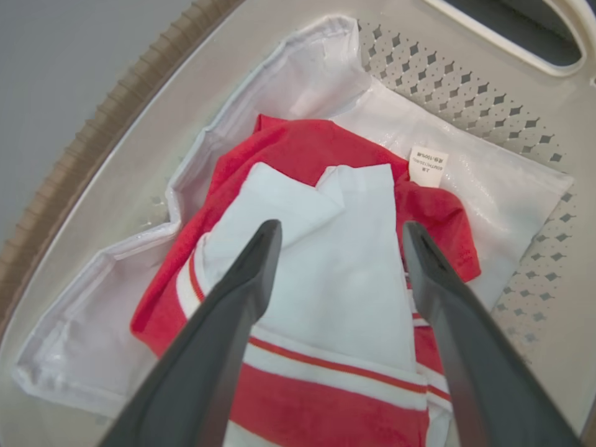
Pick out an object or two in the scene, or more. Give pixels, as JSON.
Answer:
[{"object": "red garment", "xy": [308, 143]}]

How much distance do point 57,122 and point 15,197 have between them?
71 mm

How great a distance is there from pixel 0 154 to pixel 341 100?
0.926 ft

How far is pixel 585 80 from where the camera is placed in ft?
0.449

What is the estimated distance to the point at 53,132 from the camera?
0.891 ft

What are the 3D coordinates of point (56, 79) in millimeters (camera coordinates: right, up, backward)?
(-209, 125, -282)

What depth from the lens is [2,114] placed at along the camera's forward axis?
0.274 meters

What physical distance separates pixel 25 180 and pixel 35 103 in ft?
0.233

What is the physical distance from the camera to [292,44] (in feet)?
0.622

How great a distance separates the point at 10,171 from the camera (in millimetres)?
257

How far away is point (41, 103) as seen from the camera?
0.275 m

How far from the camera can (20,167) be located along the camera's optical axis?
0.259 metres

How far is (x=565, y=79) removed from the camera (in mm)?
146

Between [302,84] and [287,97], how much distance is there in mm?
14

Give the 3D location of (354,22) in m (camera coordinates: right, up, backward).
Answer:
(0.036, 0.126, -0.189)
